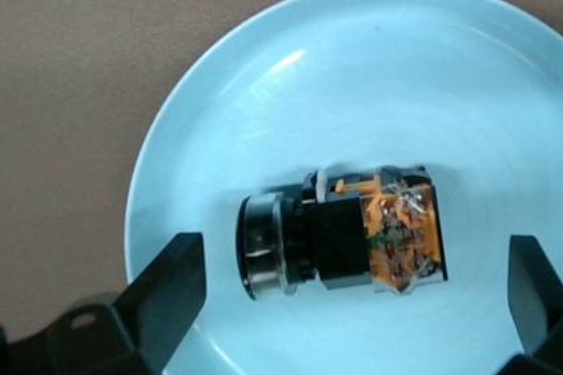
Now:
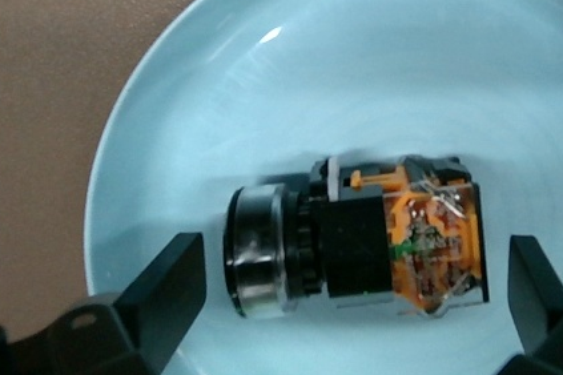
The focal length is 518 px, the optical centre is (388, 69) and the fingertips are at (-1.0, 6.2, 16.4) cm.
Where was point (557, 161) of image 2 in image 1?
[504, 165]
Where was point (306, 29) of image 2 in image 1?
[297, 67]
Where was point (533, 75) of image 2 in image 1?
[481, 97]
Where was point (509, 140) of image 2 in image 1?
[464, 150]
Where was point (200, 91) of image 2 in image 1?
[214, 120]
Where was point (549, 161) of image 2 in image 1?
[497, 166]
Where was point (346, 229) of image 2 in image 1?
[332, 225]
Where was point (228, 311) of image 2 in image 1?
[240, 295]
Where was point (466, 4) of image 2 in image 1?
[424, 42]
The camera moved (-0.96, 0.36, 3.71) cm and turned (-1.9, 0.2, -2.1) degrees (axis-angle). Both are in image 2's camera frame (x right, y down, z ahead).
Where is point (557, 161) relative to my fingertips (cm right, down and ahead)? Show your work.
Same point in image 1: (504, 165)
Lens distortion: small
Corrected for the turn = (504, 165) rotated by (1.9, -0.2, 2.1) degrees = (498, 151)
Shift in x = 498 - 557 = -59 px
Pixels from centre = 498 - 388 = 110 px
Depth = (focal length * move right - pixels from centre * move ahead) / shift = (518 * (-0.96) - 110 * 3.71) / (-59) = (-497.28 - 408.1) / (-59) = -905.38 / (-59) = 15.3 cm
Right of the camera = (x - centre x) * depth / focal length = (557 - 388) * 15.3 / 518 = 5.0 cm
Down from the camera = (y - centre y) * depth / focal length = (161 - 69) * 15.3 / 518 = 2.7 cm
From the fingertips = (right, down, depth) - fingertips = (5.0, 2.7, 15.3) - (-1.0, 6.2, 16.4) = (6.0, -3.5, -1.1) cm
Would the fingertips close on that exact spot? no
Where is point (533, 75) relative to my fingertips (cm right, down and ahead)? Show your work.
Same point in image 1: (481, 97)
Lens distortion: small
Corrected for the turn = (481, 97) rotated by (1.9, -0.2, 2.1) degrees = (478, 83)
Shift in x = 478 - 533 = -55 px
Pixels from centre = 478 - 388 = 90 px
Depth = (focal length * move right - pixels from centre * move ahead) / shift = (518 * (-0.96) - 90 * 3.71) / (-55) = (-497.28 - 333.9) / (-55) = -831.18 / (-55) = 15.1 cm
Right of the camera = (x - centre x) * depth / focal length = (533 - 388) * 15.1 / 518 = 4.2 cm
Down from the camera = (y - centre y) * depth / focal length = (75 - 69) * 15.1 / 518 = 0.2 cm
From the fingertips = (right, down, depth) - fingertips = (4.2, 0.2, 15.1) - (-1.0, 6.2, 16.4) = (5.2, -6.0, -1.3) cm
Would the fingertips close on that exact spot? no
